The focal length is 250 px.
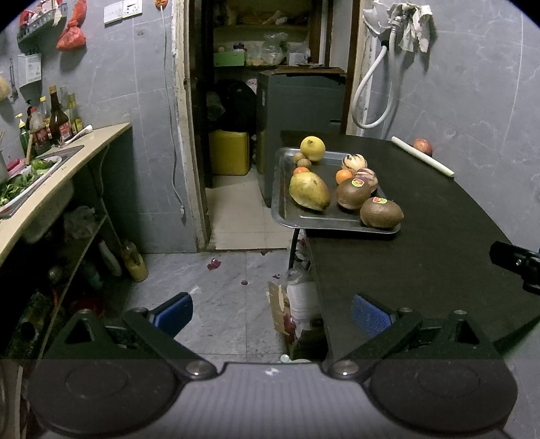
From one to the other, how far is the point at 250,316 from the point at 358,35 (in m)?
1.29

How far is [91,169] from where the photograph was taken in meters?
0.83

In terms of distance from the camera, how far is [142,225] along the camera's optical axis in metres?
1.20

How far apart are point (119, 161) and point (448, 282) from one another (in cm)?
123.4

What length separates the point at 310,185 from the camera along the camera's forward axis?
1.235 ft

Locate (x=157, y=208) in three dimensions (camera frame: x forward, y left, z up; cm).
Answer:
(115.2, 58.0, 12.4)

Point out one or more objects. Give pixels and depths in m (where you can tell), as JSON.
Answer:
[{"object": "white roll", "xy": [424, 157], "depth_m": 0.626}, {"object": "metal tray", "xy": [304, 221], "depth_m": 0.380}, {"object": "yellow mango", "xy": [308, 190], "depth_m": 0.378}, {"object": "black table", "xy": [438, 219], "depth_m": 0.411}, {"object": "yellow round fruit", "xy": [313, 149], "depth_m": 0.513}, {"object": "sink", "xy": [39, 175]}]

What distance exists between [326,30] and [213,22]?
94.5 cm

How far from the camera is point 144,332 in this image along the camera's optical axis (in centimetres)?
7.2

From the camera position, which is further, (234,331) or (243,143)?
(243,143)

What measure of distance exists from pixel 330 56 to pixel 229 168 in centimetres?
126.7

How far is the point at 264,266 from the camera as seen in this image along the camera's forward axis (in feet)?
4.29

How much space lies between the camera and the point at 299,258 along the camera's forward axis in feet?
3.66

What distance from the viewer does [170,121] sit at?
89.6 centimetres

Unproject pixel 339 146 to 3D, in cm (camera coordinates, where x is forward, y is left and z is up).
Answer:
(65.2, -18.2, 24.3)

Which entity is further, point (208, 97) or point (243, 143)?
point (243, 143)

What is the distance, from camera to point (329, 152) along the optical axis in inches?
22.51

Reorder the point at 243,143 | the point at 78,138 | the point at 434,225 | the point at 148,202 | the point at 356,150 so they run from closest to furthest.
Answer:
the point at 434,225 < the point at 356,150 < the point at 78,138 < the point at 148,202 < the point at 243,143
